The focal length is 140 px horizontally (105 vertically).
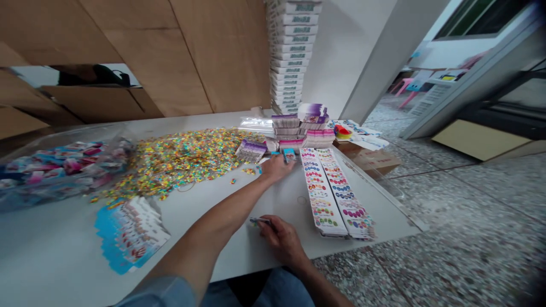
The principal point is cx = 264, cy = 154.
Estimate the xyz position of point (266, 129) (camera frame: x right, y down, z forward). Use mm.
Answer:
(10, -201, 810)

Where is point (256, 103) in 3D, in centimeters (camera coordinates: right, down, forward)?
(-6.9, -54.2, 107.8)

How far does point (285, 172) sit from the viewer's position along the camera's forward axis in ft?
1.454

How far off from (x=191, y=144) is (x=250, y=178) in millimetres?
287

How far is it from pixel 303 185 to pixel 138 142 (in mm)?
898

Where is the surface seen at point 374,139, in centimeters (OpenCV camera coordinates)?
(77.7, -15.4, 96.6)

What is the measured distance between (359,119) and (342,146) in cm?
62.0

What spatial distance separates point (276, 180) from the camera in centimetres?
42.1

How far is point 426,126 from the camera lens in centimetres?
163.0

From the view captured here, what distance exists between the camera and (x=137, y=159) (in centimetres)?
59.4

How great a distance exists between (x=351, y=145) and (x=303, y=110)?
2.174 ft

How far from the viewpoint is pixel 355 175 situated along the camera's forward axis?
1.730 ft

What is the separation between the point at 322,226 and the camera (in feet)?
1.053

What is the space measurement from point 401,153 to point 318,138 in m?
1.837

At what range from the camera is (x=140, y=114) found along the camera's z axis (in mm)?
1033

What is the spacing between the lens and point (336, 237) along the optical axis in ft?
1.073

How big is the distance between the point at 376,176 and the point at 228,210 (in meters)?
1.062

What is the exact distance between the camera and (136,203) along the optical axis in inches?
16.70
